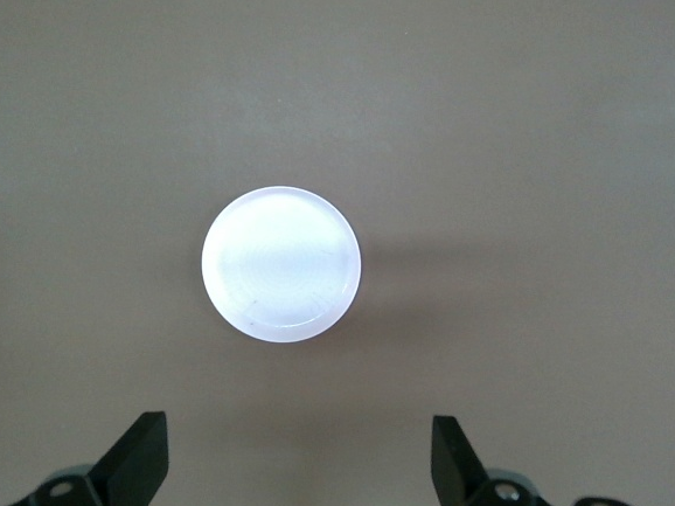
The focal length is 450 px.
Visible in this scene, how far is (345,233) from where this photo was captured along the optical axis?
1.728 ft

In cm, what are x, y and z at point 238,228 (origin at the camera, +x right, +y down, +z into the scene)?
(-11.5, -2.8, 52.9)

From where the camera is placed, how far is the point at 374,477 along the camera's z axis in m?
0.59

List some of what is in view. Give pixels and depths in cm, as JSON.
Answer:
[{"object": "white plate", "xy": [282, 263], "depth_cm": 53.7}]

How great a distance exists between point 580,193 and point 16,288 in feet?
2.26

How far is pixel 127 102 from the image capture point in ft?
1.67

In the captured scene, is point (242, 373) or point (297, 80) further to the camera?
point (242, 373)

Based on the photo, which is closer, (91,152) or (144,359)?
(91,152)

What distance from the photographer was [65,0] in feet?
1.62

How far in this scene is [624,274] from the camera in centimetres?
55.5

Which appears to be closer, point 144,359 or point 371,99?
point 371,99

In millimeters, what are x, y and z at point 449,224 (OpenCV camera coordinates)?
(133, -33, 540)

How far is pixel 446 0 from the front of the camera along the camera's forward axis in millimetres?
502

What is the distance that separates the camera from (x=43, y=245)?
0.53 m

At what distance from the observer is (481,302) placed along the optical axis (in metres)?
0.56

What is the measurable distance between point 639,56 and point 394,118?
287 millimetres

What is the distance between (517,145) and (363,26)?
22.2 cm

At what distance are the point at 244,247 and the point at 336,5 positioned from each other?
11.40 inches
